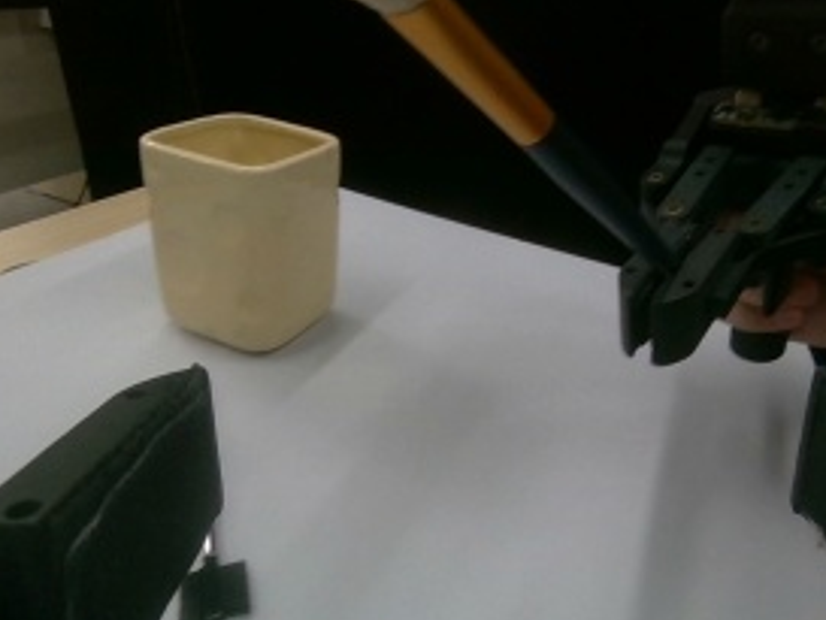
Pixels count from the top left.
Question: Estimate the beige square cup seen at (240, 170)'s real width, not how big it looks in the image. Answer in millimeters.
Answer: 98

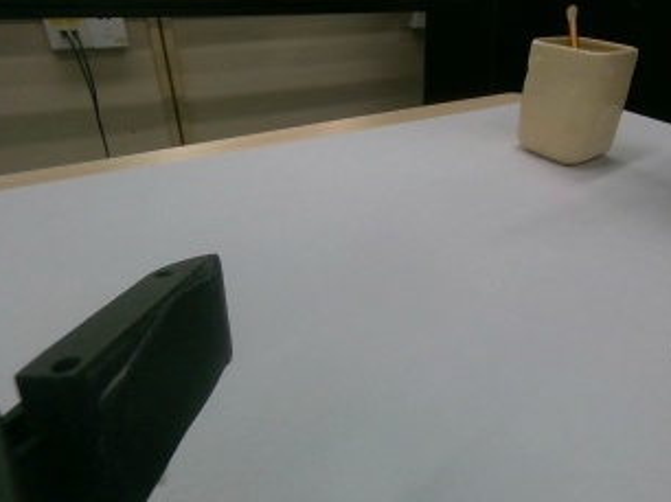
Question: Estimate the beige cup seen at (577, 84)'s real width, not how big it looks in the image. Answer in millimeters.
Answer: 96

